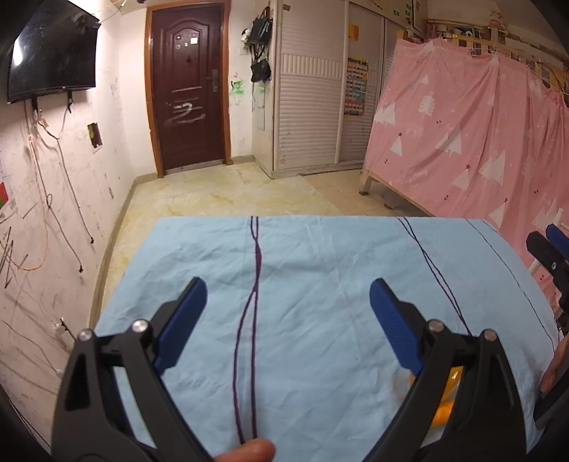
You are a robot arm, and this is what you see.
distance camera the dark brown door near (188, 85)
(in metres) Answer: 1.80 m.
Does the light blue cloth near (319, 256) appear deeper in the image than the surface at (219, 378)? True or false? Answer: true
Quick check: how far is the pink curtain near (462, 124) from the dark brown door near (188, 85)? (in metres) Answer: Roughly 2.47 m.
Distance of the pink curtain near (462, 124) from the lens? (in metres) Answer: 0.98 m.
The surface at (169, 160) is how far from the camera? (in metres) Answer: It's 2.16 m away.
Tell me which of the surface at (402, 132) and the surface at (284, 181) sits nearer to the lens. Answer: Closer: the surface at (402, 132)
